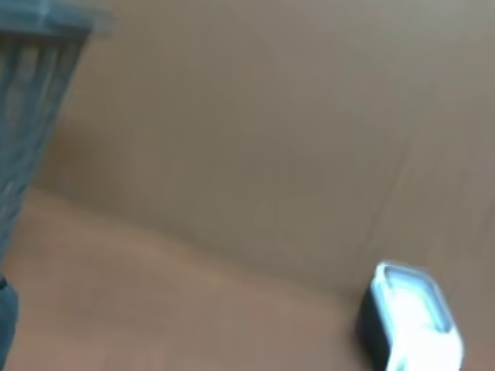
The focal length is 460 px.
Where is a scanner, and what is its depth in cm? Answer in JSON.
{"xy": [416, 327], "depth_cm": 50.6}
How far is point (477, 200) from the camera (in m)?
0.62
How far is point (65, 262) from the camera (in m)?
0.52
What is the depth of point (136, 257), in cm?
58.4
